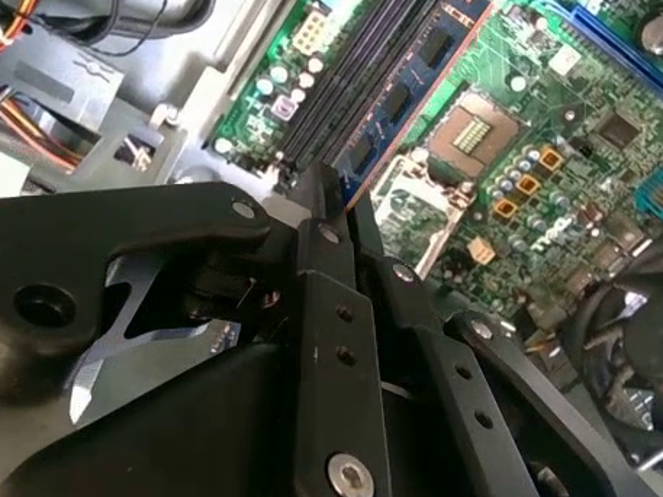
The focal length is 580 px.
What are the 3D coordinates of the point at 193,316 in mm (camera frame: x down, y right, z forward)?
(13, -26, 107)

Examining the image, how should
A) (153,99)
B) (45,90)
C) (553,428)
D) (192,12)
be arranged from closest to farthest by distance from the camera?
(553,428) < (45,90) < (192,12) < (153,99)

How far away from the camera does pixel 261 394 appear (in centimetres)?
7.9

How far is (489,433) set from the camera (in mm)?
81

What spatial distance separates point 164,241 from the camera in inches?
3.58

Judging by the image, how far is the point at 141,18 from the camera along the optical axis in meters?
0.287

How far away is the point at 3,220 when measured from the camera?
76 millimetres

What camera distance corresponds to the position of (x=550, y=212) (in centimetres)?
34.6

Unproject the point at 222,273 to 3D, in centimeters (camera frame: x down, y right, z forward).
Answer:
(0.4, -2.0, 10.6)

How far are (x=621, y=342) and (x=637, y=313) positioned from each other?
1.6 centimetres

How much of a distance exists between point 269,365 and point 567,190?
29.9 cm

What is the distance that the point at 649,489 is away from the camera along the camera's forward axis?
0.301 feet

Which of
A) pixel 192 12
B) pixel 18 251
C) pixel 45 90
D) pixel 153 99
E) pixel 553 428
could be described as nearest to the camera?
pixel 18 251

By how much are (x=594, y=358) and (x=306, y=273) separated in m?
0.250

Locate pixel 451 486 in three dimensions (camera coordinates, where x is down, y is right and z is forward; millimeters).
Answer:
(30, 15, 75)

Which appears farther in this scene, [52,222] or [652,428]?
[652,428]

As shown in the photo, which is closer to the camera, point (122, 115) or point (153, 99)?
point (122, 115)

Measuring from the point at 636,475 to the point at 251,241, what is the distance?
74mm

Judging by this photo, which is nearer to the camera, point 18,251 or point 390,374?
point 18,251

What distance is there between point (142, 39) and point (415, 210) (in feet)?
0.586

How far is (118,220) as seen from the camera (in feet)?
0.290

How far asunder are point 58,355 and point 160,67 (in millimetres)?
269

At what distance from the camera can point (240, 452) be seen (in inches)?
2.72
